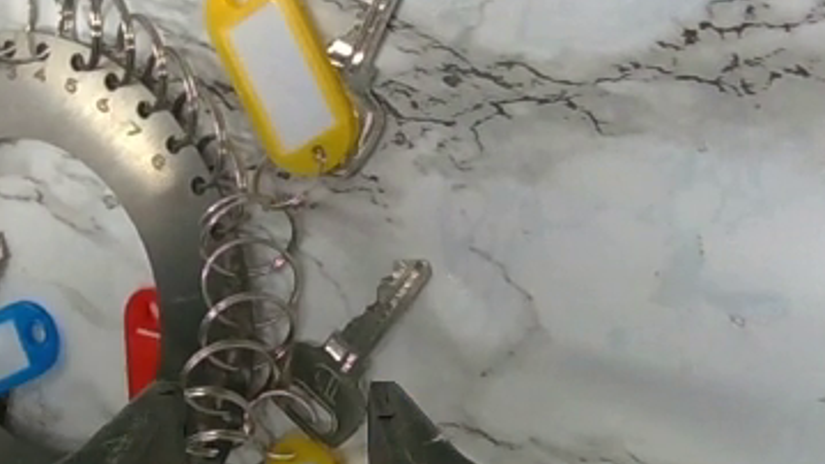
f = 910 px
Nudging the blue tag at x=14, y=345 sideways with fingers on its right side in the camera's view: toward the gripper or away from the gripper? Away from the gripper
If the red tag at x=143, y=313 rolls and bumps the yellow tag at x=295, y=99, does the yellow tag at x=295, y=99 get pushed right or left as the camera sees it? Right
Suppose each object is pasted where the other one was. Is the silver key at x=327, y=368 now to the right or left of the blue tag at x=14, y=345? Left
To guard the red tag at x=143, y=313 against a sideways collision with the silver key at x=327, y=368, on which side of the red tag at x=143, y=313 should a bumper go, left or right? Right
